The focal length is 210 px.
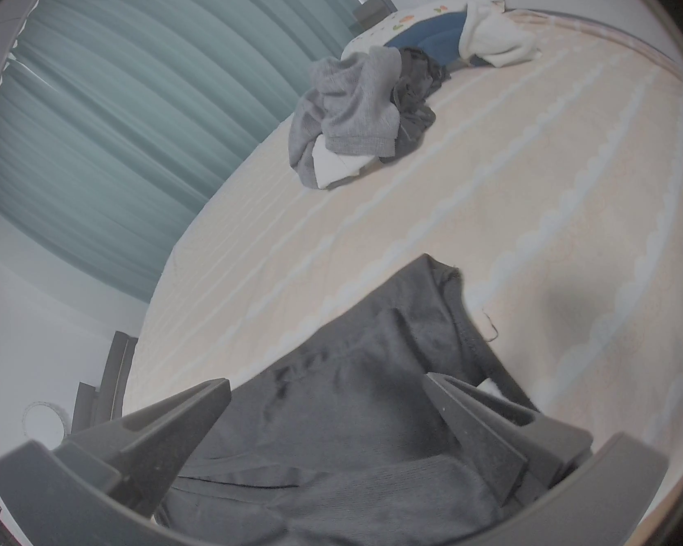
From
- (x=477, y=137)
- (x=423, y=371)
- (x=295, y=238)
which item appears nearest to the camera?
(x=423, y=371)

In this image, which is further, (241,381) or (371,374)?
(241,381)

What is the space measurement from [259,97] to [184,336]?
1.383 metres

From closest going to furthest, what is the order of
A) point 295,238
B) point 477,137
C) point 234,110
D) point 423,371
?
1. point 423,371
2. point 477,137
3. point 295,238
4. point 234,110

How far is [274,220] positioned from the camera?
363 mm

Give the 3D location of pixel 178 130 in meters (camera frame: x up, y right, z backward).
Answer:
(0.933, -1.028, -0.964)

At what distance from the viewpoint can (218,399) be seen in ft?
0.237

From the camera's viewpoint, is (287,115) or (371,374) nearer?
(371,374)

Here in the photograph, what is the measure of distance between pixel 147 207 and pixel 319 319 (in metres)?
1.880

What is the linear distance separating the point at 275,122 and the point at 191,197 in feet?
2.710

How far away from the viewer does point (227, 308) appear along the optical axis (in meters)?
0.319

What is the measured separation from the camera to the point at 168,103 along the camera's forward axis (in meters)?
0.823

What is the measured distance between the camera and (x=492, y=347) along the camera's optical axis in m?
0.113

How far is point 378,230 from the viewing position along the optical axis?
211 millimetres

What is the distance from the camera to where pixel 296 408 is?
146mm

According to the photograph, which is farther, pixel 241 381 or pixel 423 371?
pixel 241 381

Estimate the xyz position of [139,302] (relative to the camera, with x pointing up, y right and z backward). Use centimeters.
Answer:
(-33.7, -226.9, -176.3)

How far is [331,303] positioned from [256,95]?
1.458 meters

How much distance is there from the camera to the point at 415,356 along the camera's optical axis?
4.78 inches

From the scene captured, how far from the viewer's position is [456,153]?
19.6 centimetres

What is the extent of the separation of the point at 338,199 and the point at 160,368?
59.9 centimetres

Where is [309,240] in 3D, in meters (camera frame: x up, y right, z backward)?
(0.041, -0.041, -0.270)
